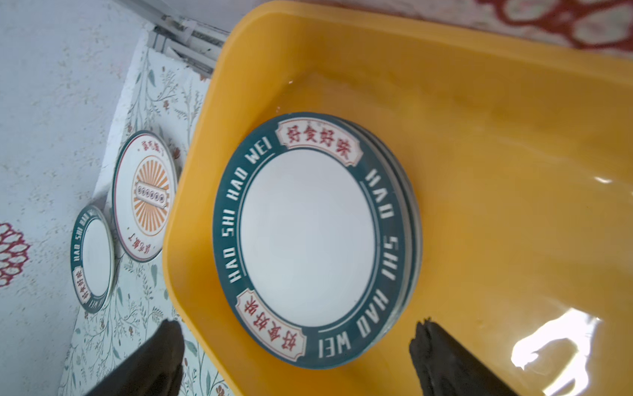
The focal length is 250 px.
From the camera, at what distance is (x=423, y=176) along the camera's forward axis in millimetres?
187

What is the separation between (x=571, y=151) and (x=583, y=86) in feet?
0.18

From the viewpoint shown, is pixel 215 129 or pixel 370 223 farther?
pixel 215 129

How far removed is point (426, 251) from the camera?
187 mm

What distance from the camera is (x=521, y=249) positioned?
16.1cm

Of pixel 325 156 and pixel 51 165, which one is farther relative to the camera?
pixel 51 165

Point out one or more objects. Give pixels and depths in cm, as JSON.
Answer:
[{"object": "smooth yellow plastic bin", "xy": [491, 150], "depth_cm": 16.6}]

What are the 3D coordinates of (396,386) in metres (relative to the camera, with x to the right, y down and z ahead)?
(0.061, 0.135, 0.197)

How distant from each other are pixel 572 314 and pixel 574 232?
0.143 feet

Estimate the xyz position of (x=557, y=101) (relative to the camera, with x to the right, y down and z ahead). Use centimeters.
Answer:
(11.1, -4.2, 12.1)

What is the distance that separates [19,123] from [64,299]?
0.37 metres

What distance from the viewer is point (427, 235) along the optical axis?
187mm

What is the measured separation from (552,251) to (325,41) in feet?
0.62

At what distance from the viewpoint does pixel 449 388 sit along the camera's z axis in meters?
0.08

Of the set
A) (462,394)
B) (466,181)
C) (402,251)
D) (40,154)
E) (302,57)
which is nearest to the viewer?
(462,394)

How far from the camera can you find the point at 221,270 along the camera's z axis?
0.737 feet

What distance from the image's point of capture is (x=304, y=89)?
229mm

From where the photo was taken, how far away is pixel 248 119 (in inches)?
8.78
